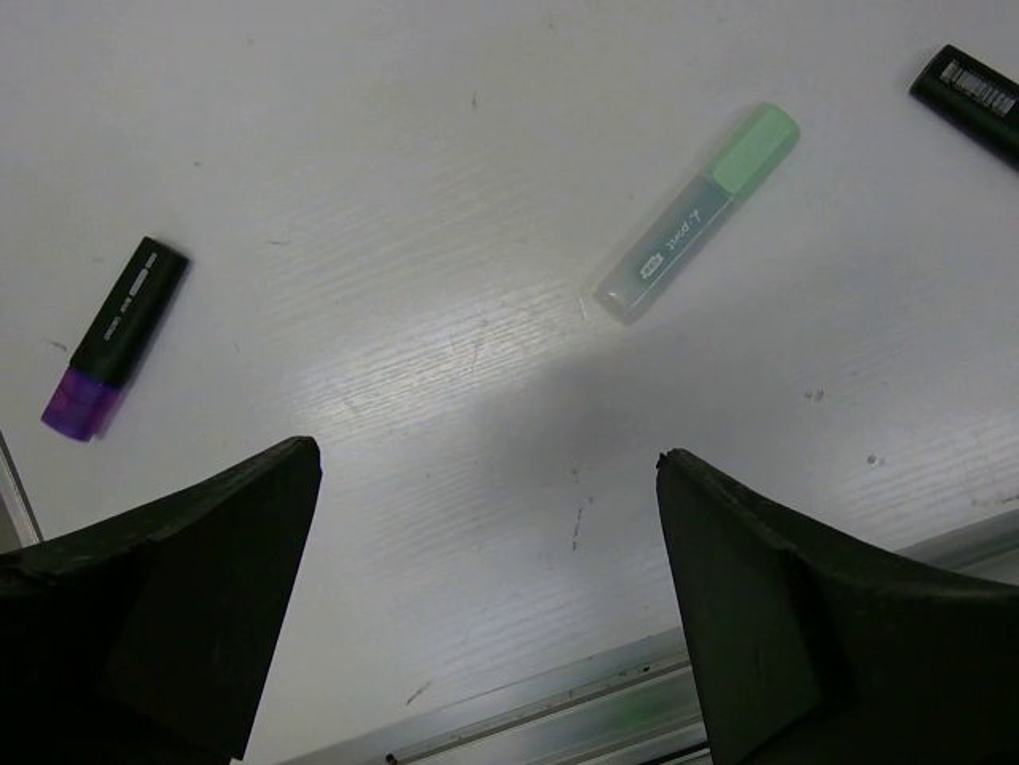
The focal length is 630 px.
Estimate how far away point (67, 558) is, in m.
0.077
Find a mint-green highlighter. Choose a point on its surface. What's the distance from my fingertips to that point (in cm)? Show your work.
Where the fingertips would meet: pixel (484, 458), depth ≈ 14.9 cm
Mint-green highlighter: pixel (761, 142), depth ≈ 27.7 cm
Forward = object depth − fingertip depth = 27.7 − 14.9 = 12.8 cm
Right of the fingertips ≈ 11.9 cm
Down from the fingertips ≈ -12.6 cm
Total distance = √(forward² + right² + down²) = √(12.8² + 11.9² + (-12.6)²) = 21.5 cm
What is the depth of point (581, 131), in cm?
29.4
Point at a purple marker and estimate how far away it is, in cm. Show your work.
Location: (107, 357)
Edge pixels: (64, 434), (168, 248)
Apparent size = √((168 − 64)² + (434 − 248)²) = 213 px
Actual size ≈ 10.5 cm
Depth = focal length × actual size ÷ apparent size = 630 × 10.5 ÷ 213 = 31.1 cm
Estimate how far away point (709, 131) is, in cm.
29.0
